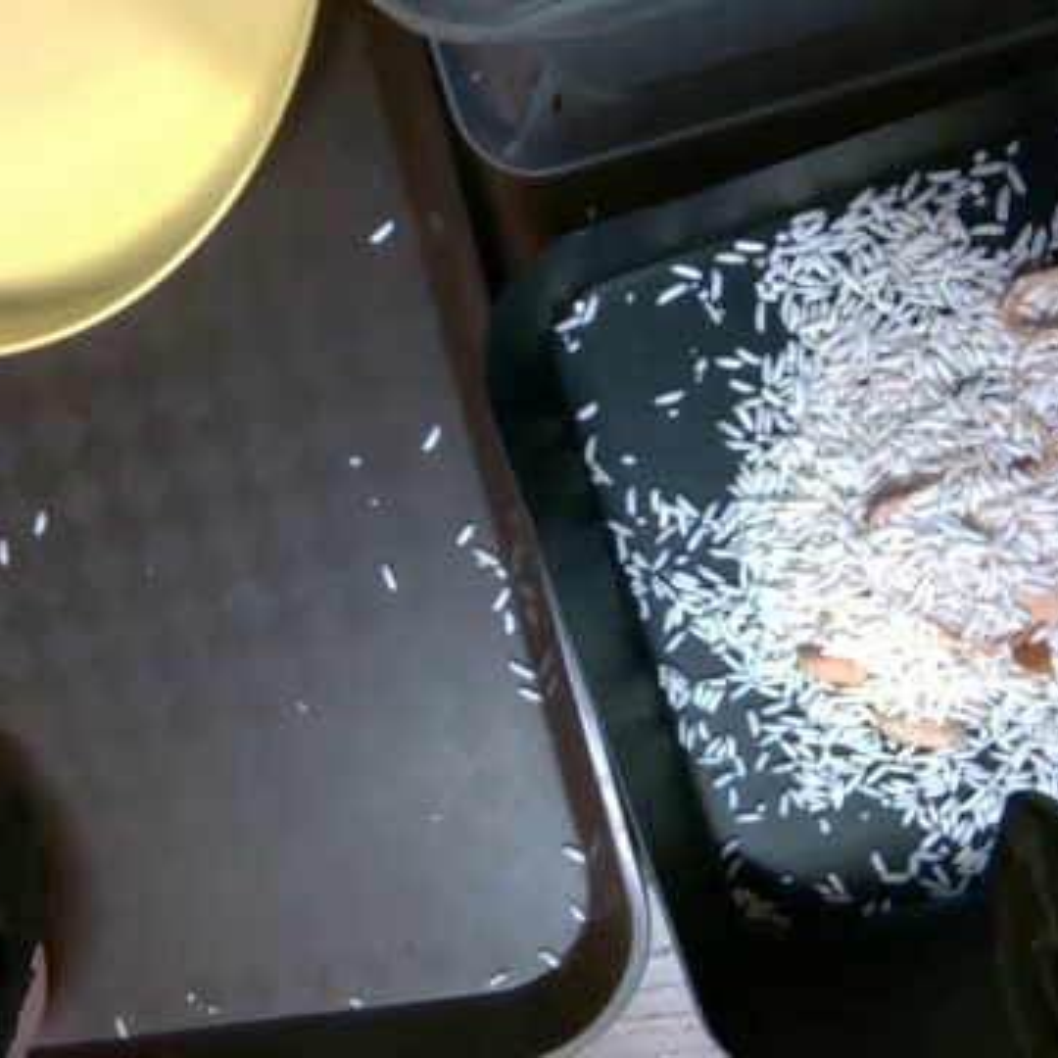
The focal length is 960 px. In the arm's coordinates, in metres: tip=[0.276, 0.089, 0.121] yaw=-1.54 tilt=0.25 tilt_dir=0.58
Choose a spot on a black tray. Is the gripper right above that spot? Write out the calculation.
Black tray: at (877, 985)
Going straight down, the gripper lands at: (580, 575)
Gap right in the picture ≈ 0.071 m
Gap up in the picture ≈ -0.099 m
Picture right, in the arm's axes = (cos(yaw), sin(yaw)) = (cos(-1.54), sin(-1.54)) = (0.031, -1.000)
Picture up, in the arm's axes = (-sin(yaw), cos(yaw)) = (1.000, 0.031)
Move = gap right × picture right + gap up × picture up = 0.071 × (0.031, -1.000) + (-0.099) × (1.000, 0.031) = (-0.097, -0.074) m
Goal = tip + move = (0.276, 0.089) + (-0.097, -0.074) = (0.179, 0.015) m
Length of the move = √((-0.097)² + (-0.074)²) = 0.122 m
Lined up (within 0.02 m)? 0.122 ≥ 0.02, so no
